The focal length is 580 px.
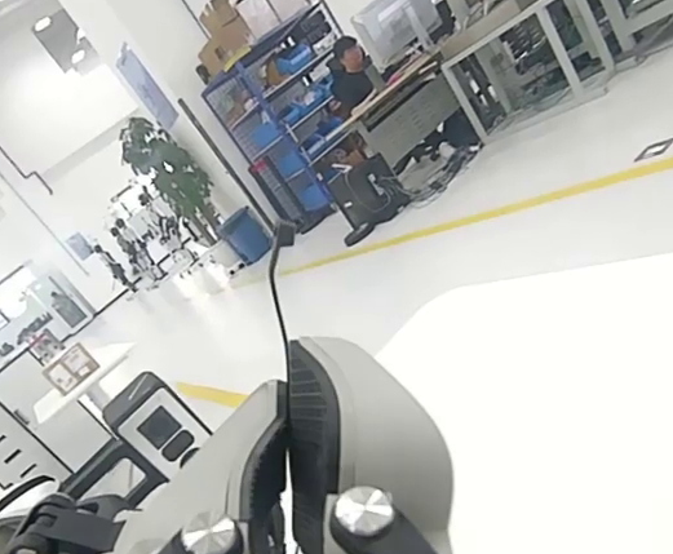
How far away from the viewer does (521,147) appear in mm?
3713

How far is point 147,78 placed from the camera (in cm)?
475.8

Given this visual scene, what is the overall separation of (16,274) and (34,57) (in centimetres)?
228.3

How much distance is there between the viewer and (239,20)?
14.872ft

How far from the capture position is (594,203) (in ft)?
8.23

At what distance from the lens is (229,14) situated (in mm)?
4530

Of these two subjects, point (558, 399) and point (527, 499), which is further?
point (558, 399)

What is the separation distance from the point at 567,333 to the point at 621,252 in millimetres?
1680

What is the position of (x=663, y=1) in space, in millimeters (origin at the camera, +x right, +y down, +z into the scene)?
(1792, -1468, 3690)

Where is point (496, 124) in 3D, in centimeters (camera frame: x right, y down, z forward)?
(110.0, -101.3, 439.2)

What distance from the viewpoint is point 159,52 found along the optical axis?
4.58 metres

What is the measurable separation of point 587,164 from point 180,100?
3049 mm

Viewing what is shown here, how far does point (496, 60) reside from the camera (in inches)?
170.28

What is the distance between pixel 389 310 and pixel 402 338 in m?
2.07

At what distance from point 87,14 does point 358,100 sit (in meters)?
2.20

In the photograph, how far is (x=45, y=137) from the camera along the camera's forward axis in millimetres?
6244

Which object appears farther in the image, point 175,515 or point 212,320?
point 212,320

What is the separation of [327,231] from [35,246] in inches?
133.01

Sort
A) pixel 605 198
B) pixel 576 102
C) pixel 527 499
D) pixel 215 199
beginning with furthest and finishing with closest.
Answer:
pixel 215 199 → pixel 576 102 → pixel 605 198 → pixel 527 499

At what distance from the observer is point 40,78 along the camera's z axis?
20.521 feet

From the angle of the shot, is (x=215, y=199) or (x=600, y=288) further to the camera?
(x=215, y=199)

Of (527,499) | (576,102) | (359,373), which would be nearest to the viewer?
(359,373)

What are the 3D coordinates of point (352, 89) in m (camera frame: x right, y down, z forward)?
(0.087, -1.338, 4.608)
